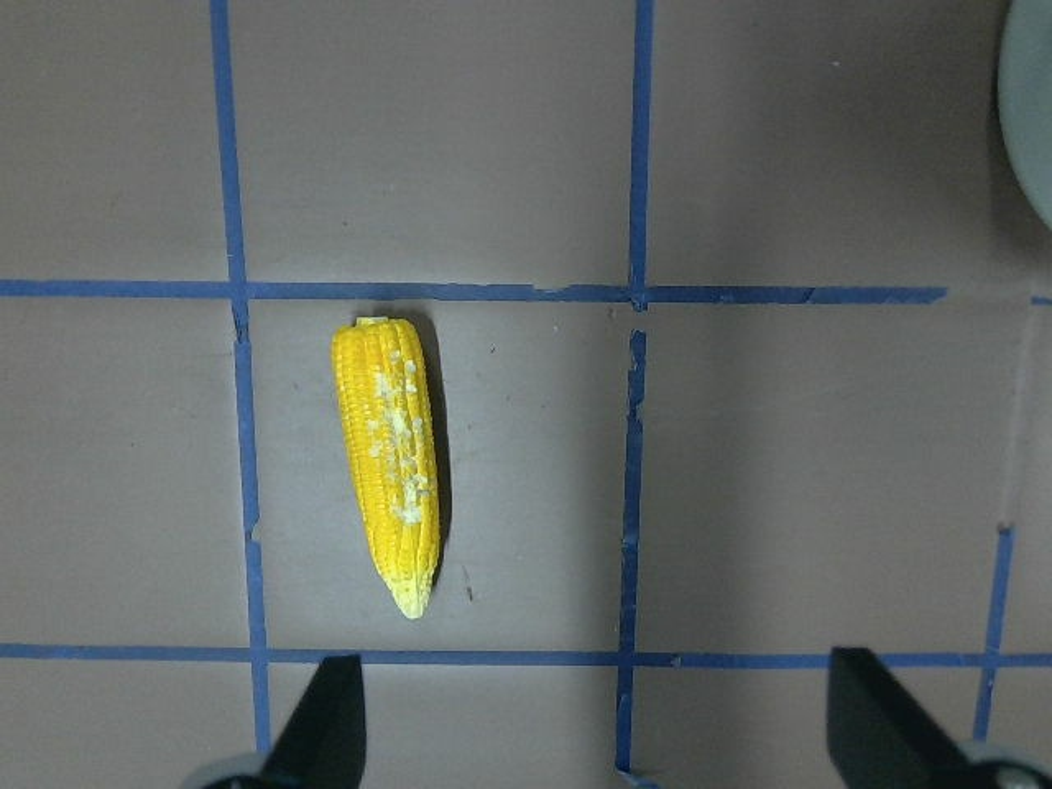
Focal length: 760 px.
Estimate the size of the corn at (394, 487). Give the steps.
True size ≈ 16.5 cm
Edge pixels: (372, 318), (412, 619)
Apparent size = √((412 - 372)² + (619 - 318)²) = 304 px
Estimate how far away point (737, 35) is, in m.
0.372
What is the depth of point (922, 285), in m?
0.397
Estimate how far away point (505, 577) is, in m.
0.430
